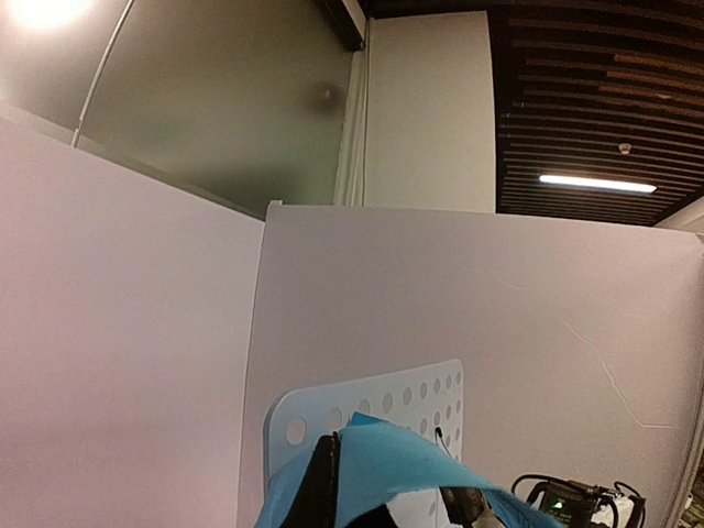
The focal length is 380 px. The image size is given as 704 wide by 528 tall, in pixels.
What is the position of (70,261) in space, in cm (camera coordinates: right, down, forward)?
(-37.9, 0.5, 42.8)

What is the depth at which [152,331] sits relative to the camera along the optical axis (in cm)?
57.9

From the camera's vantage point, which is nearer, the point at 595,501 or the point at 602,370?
the point at 595,501

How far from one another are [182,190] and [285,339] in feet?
1.31

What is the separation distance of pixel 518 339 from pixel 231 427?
2.187 feet

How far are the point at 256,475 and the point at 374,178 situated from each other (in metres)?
1.05

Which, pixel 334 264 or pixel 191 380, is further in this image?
pixel 334 264

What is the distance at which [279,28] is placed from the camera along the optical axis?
0.93 meters

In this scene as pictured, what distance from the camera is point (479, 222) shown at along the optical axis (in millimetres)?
724

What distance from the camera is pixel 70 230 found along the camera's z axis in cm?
42.5

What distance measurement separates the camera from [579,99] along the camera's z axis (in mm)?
1789

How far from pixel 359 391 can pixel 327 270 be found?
0.53 metres

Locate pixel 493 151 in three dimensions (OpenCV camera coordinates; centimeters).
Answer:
(54.3, -38.2, 123.4)

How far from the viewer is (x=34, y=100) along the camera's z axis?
0.36m

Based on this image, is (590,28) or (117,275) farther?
(590,28)

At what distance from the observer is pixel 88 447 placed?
43.8cm

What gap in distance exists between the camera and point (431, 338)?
2.375 feet
